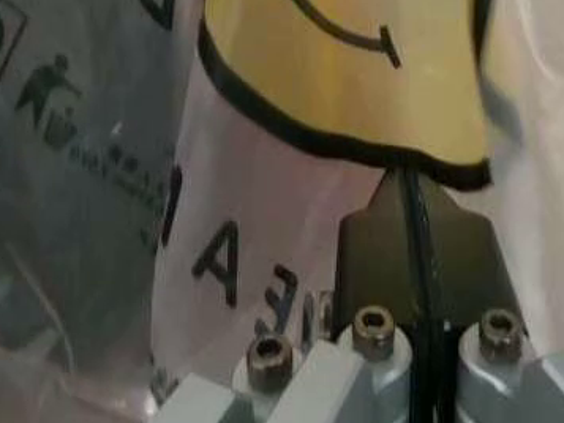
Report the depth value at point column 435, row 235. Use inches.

4.6 inches

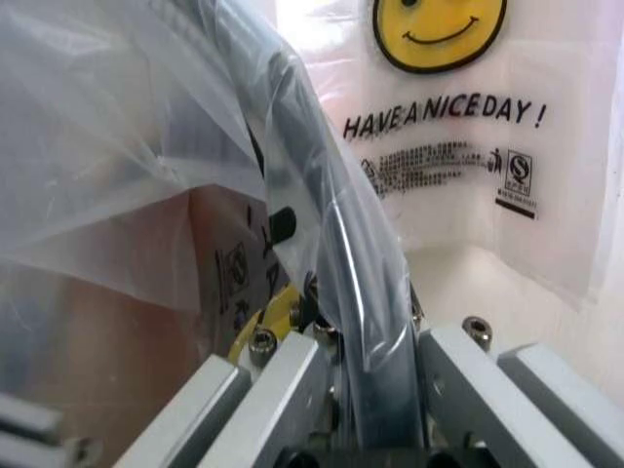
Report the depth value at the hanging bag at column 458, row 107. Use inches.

11.9 inches

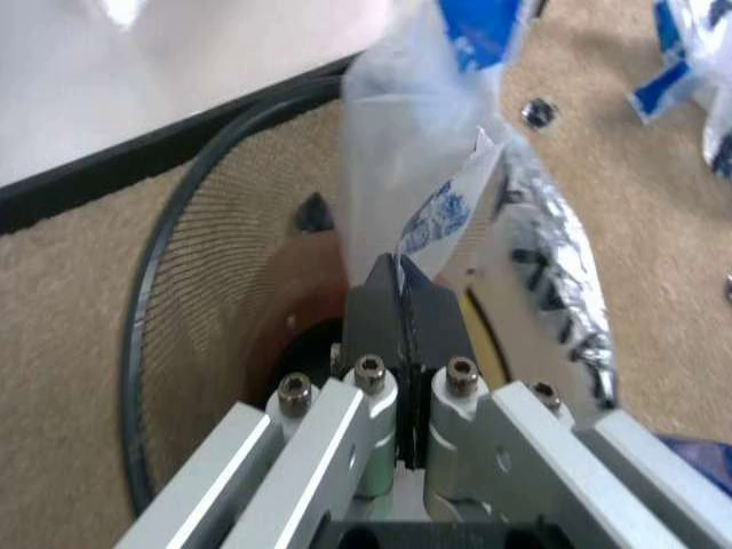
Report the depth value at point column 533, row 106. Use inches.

23.0 inches

